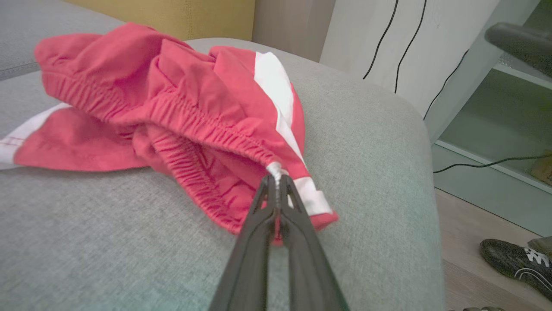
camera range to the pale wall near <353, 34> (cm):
87
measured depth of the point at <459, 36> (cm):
71
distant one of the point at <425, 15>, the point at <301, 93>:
point at <425, 15>
